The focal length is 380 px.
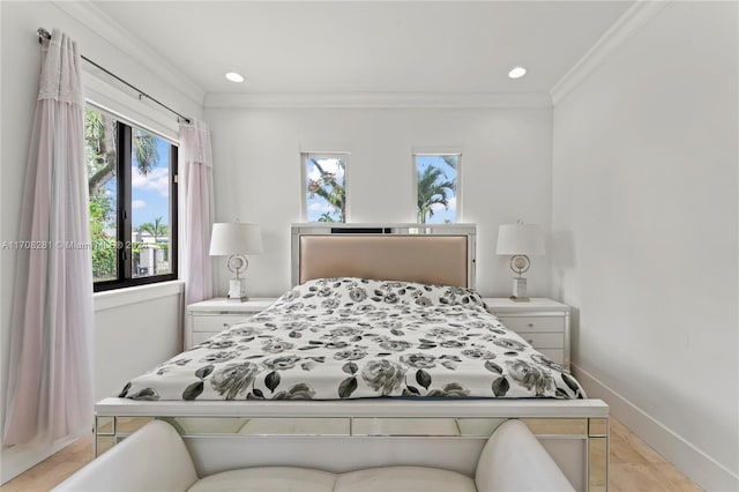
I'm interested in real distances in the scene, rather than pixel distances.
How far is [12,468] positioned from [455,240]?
321 centimetres

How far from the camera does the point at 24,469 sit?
1.89 meters

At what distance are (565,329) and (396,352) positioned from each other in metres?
2.01

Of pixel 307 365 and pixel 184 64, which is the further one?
pixel 184 64

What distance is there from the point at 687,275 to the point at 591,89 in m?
1.61

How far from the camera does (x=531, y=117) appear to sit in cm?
350

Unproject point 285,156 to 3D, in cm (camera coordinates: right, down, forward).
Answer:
(-79, -85, 356)

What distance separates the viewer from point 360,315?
255cm

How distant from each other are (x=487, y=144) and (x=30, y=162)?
330 centimetres

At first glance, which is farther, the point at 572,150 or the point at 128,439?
the point at 572,150

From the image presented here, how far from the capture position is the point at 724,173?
67.7 inches

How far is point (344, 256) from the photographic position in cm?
344

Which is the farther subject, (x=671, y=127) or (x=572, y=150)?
(x=572, y=150)

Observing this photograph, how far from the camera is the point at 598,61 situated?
2.70m

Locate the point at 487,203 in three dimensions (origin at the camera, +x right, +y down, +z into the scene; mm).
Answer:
(1110, -395, 3527)

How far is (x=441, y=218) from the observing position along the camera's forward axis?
361 centimetres

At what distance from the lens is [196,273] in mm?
3289

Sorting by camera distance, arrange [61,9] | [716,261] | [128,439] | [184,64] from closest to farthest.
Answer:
[128,439]
[716,261]
[61,9]
[184,64]

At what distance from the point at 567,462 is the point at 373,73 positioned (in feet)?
9.30

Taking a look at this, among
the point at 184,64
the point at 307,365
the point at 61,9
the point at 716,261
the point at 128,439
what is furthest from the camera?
the point at 184,64

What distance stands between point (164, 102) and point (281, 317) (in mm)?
2010

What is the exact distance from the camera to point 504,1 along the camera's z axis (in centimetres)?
213

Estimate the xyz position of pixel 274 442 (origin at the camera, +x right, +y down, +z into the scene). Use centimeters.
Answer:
(-33, 69, 132)
